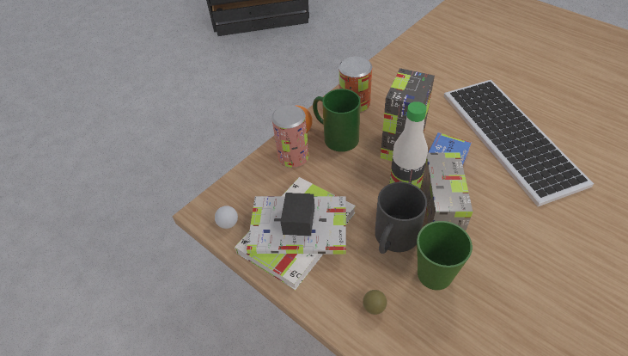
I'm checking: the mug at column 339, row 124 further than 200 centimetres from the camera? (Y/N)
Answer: N.
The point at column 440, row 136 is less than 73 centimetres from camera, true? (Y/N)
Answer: N.
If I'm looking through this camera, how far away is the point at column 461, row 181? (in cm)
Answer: 83.8 centimetres.
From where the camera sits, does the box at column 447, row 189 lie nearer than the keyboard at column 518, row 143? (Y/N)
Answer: Y.
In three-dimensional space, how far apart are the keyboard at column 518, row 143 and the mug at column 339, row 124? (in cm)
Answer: 38.6 centimetres.
